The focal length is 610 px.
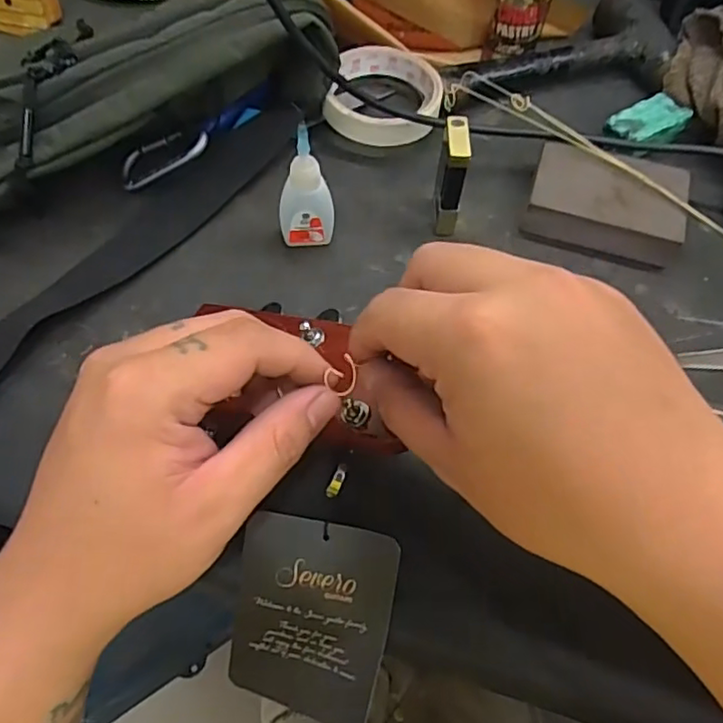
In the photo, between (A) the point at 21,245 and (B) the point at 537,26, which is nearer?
(A) the point at 21,245

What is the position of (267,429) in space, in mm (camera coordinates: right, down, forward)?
(-35, 26, 230)

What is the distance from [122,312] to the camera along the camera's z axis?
374 mm

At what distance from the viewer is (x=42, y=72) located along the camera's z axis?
13.83 inches

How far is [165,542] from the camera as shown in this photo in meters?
0.213

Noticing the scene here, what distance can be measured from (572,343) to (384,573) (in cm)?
15.8

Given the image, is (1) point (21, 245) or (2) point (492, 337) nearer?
(2) point (492, 337)

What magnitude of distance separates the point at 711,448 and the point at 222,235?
1.034 feet

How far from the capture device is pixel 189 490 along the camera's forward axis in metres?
0.211

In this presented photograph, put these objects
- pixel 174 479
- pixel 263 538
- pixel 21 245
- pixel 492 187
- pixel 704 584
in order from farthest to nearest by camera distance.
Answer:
pixel 492 187 > pixel 21 245 > pixel 263 538 > pixel 174 479 > pixel 704 584

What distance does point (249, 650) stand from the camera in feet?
1.005

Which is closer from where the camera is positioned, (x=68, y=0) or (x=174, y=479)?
(x=174, y=479)

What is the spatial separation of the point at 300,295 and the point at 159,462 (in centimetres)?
20.0

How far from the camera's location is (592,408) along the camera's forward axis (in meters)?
0.181

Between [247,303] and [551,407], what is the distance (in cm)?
24.7

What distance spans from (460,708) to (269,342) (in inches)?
13.90

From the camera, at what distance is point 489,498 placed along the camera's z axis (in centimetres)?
20.2

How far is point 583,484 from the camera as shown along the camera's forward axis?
181 millimetres

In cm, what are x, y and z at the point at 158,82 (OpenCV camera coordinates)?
(-11.9, -16.3, 35.8)

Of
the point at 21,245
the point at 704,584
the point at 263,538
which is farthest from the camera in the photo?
the point at 21,245

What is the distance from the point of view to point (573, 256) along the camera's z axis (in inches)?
16.08

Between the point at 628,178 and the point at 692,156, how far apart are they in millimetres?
85

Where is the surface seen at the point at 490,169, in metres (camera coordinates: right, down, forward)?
(0.094, -0.139, 0.443)
